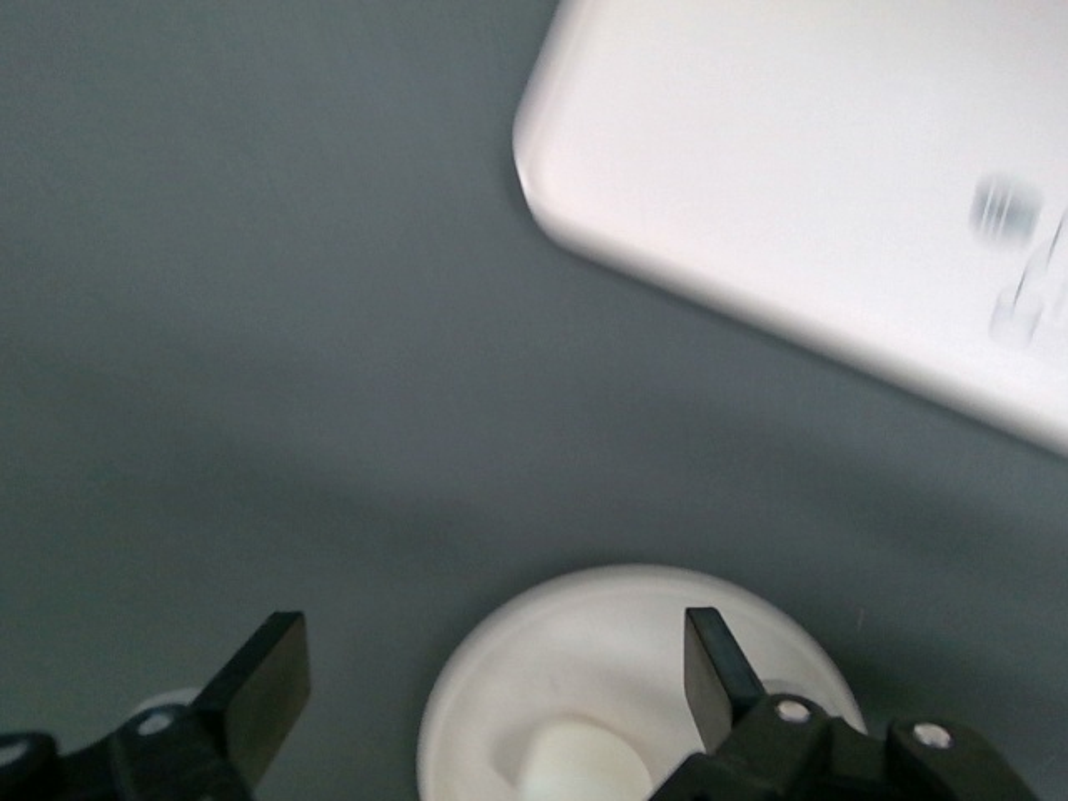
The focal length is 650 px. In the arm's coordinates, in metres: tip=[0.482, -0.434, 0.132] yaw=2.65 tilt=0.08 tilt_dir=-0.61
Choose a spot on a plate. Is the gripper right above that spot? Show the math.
Plate: at (551, 651)
Going straight down, the gripper lands at: (542, 515)
Offset right in the image ≈ 0.004 m
Offset up in the image ≈ -0.060 m
Image right, in the arm's axes = (cos(yaw), sin(yaw)) = (cos(2.65), sin(2.65)) = (-0.882, 0.472)
Image up, in the arm's axes = (-sin(yaw), cos(yaw)) = (-0.472, -0.882)
Move = offset right · image right + offset up · image up = 0.004 · (-0.882, 0.472) + (-0.060) · (-0.472, -0.882) = (0.025, 0.055) m
New position = tip + move = (0.482, -0.434) + (0.025, 0.055) = (0.507, -0.379) m
Distance to move = √(0.025² + 0.055²) = 0.060 m
Lined up (within 0.02 m)? 0.060 ≥ 0.02, so no
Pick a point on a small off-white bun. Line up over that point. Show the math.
Small off-white bun: at (576, 763)
Going straight down, the gripper lands at: (542, 515)
Offset right in the image ≈ 0.014 m
Offset up in the image ≈ -0.118 m
Image right, in the arm's axes = (cos(yaw), sin(yaw)) = (cos(2.65), sin(2.65)) = (-0.882, 0.472)
Image up, in the arm's axes = (-sin(yaw), cos(yaw)) = (-0.472, -0.882)
Move = offset right · image right + offset up · image up = 0.014 · (-0.882, 0.472) + (-0.118) · (-0.472, -0.882) = (0.043, 0.111) m
New position = tip + move = (0.482, -0.434) + (0.043, 0.111) = (0.525, -0.323) m
Distance to move = √(0.043² + 0.111²) = 0.119 m
Lined up before moving (within 0.02 m)? 0.119 ≥ 0.02, so no
